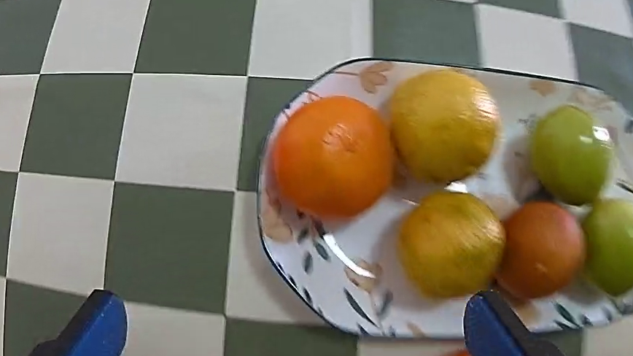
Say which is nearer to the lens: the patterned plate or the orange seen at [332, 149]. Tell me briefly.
The orange is closer.
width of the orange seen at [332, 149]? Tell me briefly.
6.1 cm, roughly.
